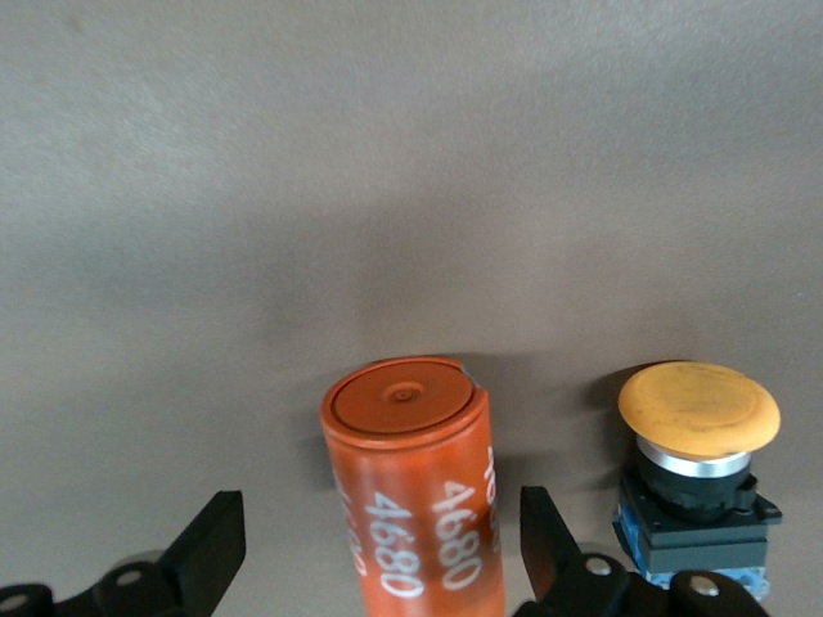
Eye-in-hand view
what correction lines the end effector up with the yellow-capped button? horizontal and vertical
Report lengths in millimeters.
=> Right by 86 millimeters and up by 39 millimeters.
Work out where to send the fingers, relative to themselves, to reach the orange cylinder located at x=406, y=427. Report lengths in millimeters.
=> Right by 8 millimeters, up by 37 millimeters and back by 37 millimeters.
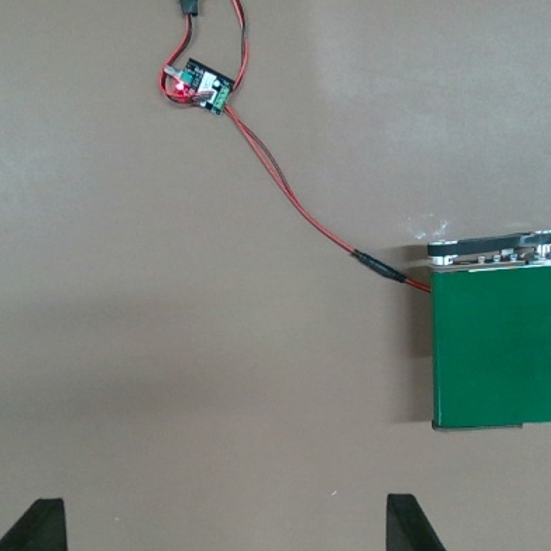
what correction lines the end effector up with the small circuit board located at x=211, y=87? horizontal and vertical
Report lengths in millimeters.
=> Left by 41 millimeters and up by 235 millimeters.
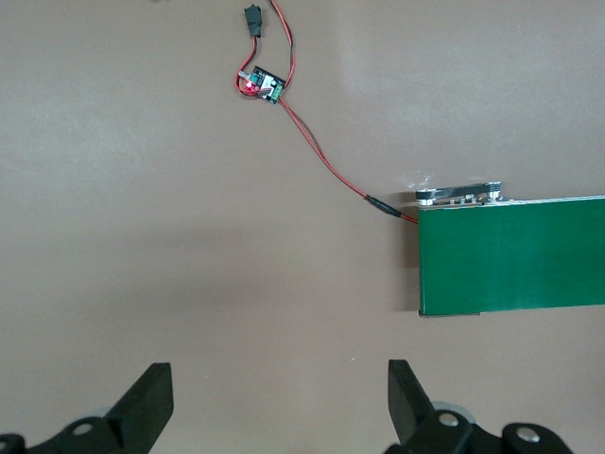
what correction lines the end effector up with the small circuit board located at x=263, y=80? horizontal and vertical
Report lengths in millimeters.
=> Left by 50 millimeters and up by 242 millimeters.
